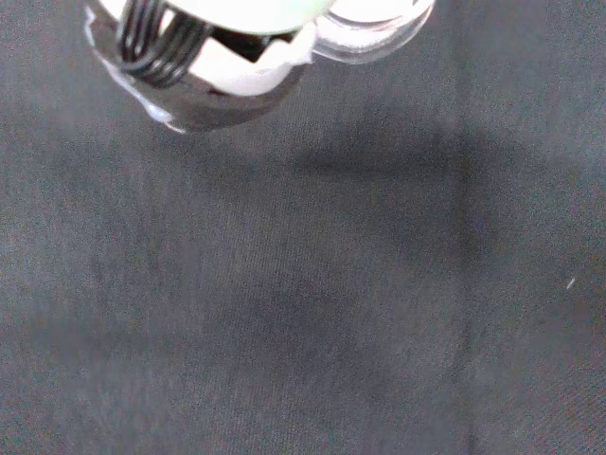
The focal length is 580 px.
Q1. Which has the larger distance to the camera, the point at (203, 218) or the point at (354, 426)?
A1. the point at (203, 218)

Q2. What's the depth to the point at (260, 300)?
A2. 13.7 cm

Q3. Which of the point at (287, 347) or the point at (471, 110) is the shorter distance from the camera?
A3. the point at (287, 347)

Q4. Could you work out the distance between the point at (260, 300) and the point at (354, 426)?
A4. 3.5 cm

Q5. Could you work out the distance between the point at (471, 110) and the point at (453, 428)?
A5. 8.8 cm

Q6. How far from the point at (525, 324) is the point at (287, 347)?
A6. 5.6 cm

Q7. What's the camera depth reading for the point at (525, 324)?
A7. 13.5 cm

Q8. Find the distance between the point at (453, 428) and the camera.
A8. 12.4 cm

